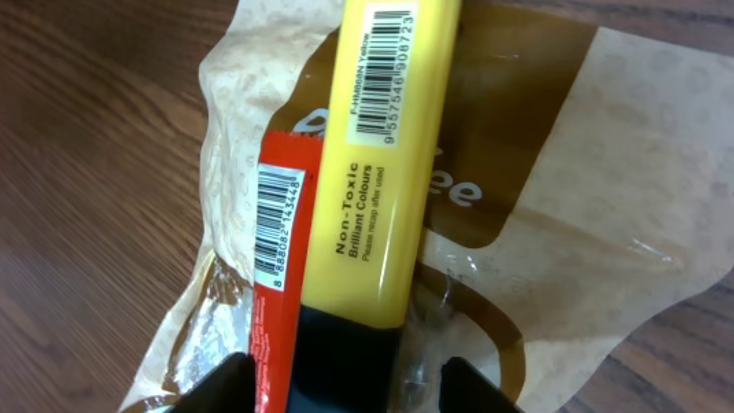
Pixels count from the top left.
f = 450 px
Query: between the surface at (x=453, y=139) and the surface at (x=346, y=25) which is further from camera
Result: The surface at (x=453, y=139)
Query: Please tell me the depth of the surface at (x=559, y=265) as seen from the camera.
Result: 4.3 inches
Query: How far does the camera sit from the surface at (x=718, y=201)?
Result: 3.9 inches
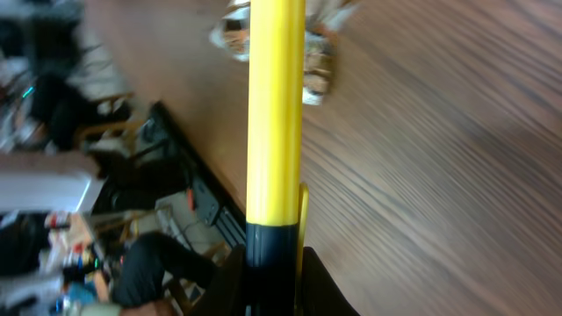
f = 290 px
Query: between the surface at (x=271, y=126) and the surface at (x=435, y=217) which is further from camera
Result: The surface at (x=435, y=217)
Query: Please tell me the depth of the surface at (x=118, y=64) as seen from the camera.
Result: 26.3 inches
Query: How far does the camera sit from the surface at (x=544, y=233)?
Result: 7.7 inches
